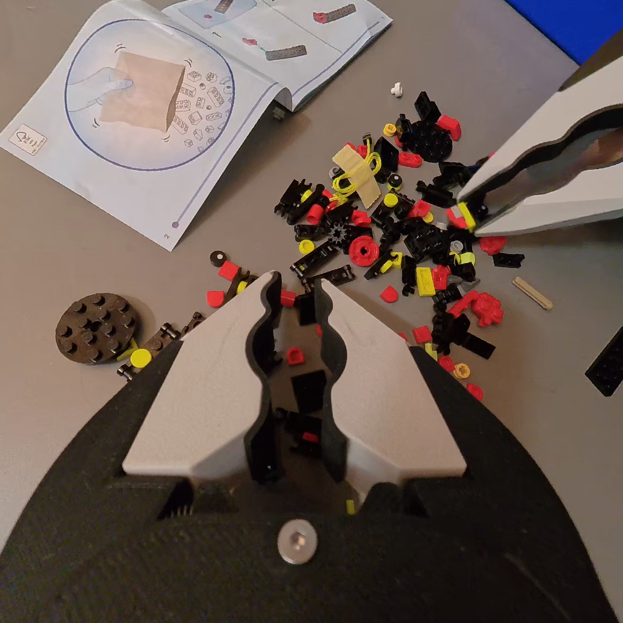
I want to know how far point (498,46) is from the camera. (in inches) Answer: 11.1
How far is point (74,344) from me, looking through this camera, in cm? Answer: 13.5
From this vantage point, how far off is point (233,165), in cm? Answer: 18.7
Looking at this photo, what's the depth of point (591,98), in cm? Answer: 16.2
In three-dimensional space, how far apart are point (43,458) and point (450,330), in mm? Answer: 186
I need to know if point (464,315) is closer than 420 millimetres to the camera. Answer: yes
